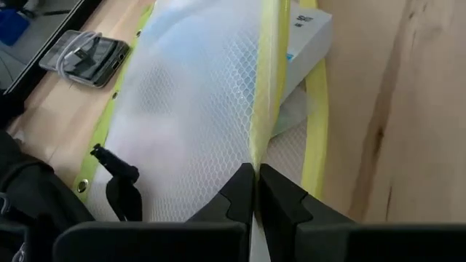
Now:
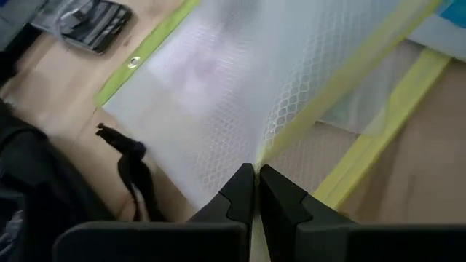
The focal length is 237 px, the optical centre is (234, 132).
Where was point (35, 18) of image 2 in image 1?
[41, 58]
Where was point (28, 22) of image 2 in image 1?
[35, 63]
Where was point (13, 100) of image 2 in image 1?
[22, 135]
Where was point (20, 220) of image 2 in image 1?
[23, 252]
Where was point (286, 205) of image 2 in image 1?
on the gripper
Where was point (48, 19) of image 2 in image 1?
[53, 59]
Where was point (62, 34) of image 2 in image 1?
[65, 72]
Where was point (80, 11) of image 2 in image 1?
[81, 50]
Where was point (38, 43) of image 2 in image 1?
[44, 80]
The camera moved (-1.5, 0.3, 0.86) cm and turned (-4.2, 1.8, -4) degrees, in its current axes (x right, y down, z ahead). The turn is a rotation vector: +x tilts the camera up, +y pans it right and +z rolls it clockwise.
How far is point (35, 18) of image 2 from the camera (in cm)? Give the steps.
In image 1: (41, 58)
Lens distortion: small
Corrected for the turn = (41, 58) rotated by (4.2, -1.8, 4) degrees = (29, 22)
Parallax in x = 29 - 35 = -6 px, too small to triangulate
Depth ~ 33.0 cm
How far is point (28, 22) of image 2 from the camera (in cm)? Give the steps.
In image 1: (35, 63)
Lens distortion: small
Corrected for the turn = (35, 63) rotated by (4.2, -1.8, 4) degrees = (23, 27)
Parallax in x = 23 - 28 = -5 px, too small to triangulate
Depth ~ 34.6 cm
